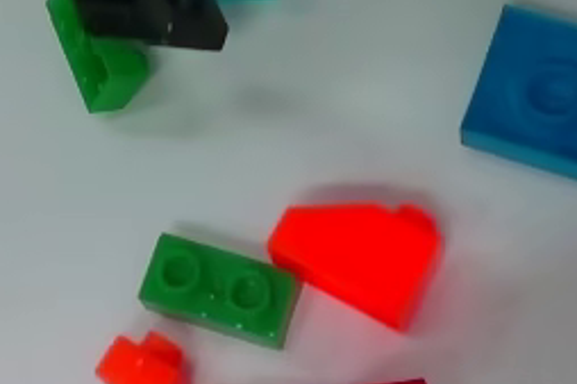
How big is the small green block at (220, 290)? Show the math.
Real span ≈ 3.2 cm
Endpoints: (149, 268), (292, 313)
Apparent span = sqrt((292 - 149)^2 + (313 - 268)^2) = 150 px
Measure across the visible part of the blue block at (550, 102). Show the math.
Real span ≈ 3.3 cm
Endpoints: (532, 163), (574, 24)
Apparent span = sqrt((574 - 532)^2 + (163 - 24)^2) = 145 px
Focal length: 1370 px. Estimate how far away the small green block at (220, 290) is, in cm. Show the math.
Depth = focal length * real span / apparent span = 1370 * 3.2 / 150 = 29.2 cm
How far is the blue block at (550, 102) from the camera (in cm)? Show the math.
Depth = focal length * real span / apparent span = 1370 * 3.3 / 145 = 31.2 cm
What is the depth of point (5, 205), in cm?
31.9
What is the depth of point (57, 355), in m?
0.302
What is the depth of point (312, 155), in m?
0.311
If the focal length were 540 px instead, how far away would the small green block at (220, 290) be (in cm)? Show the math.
Depth = focal length * real span / apparent span = 540 * 3.2 / 150 = 11.5 cm
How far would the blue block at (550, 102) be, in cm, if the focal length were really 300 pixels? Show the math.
Depth = focal length * real span / apparent span = 300 * 3.3 / 145 = 6.8 cm
